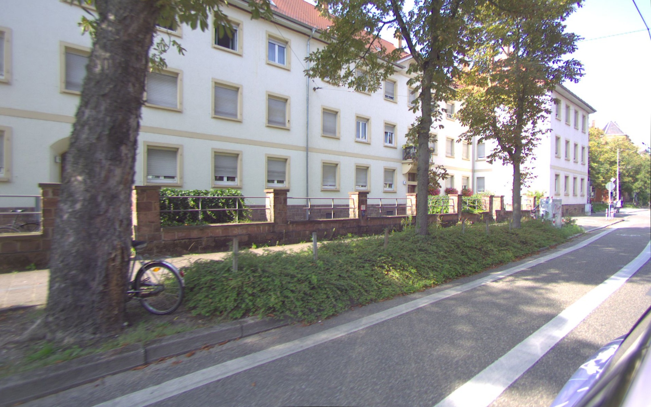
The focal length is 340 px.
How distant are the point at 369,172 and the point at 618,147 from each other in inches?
2678

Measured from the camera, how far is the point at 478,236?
876cm

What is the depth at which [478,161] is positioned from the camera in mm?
30658

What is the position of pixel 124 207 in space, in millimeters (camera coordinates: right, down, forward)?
(-2194, 86, 3762)

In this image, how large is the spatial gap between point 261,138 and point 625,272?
1396 centimetres

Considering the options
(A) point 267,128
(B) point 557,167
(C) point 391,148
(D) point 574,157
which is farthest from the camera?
(D) point 574,157

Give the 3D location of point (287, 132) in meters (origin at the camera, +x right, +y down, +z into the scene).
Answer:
(-1.77, -3.35, 17.50)

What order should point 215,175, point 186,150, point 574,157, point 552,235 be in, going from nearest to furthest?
point 552,235
point 186,150
point 215,175
point 574,157

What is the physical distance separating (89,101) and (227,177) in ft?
40.7

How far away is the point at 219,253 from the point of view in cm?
844

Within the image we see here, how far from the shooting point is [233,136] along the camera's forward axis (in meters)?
15.5

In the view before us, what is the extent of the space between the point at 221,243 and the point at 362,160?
1374cm

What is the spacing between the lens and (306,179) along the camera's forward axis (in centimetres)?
1829

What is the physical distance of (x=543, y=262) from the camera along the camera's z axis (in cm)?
796

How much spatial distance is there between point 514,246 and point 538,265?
128 centimetres

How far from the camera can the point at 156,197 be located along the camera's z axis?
26.1ft

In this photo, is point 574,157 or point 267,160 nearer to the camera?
point 267,160

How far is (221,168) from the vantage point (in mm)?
15416

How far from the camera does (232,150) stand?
612 inches

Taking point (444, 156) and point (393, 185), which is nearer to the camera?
point (393, 185)

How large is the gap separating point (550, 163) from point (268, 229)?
84.5 ft

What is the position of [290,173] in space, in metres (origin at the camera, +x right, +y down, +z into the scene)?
(-1.59, -1.30, 17.62)

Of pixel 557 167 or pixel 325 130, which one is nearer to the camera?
pixel 325 130
